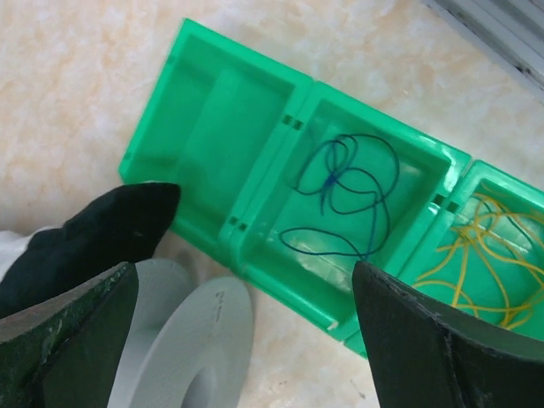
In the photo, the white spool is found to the left of the gripper.
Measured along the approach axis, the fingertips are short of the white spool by 1cm.
